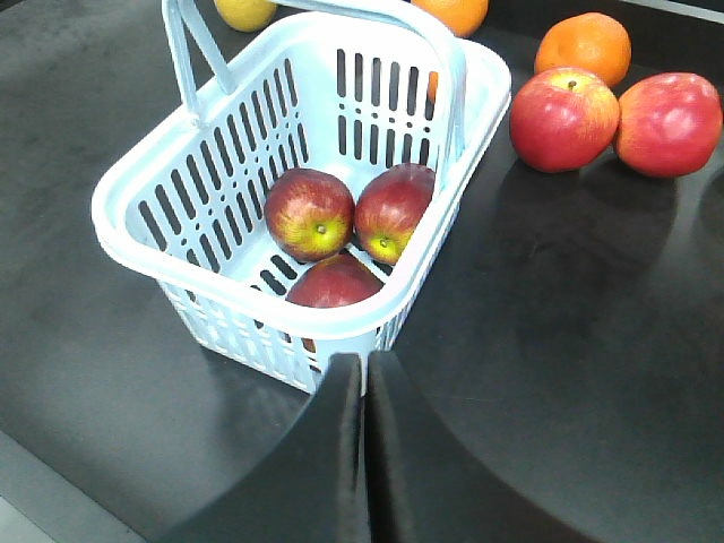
range offset the surface at x=120, y=48 behind the surface at x=175, y=337: 26.9 cm
foreground pick, the surface at x=279, y=485 vs the surface at x=643, y=289: The surface at x=279, y=485
real distance the surface at x=396, y=203 to the apples at x=308, y=213: 6.5 cm
distance from the surface at x=17, y=506 to the surface at x=120, y=48: 54.2 cm
distance from camera to the apples at x=308, y=213: 41.0 cm
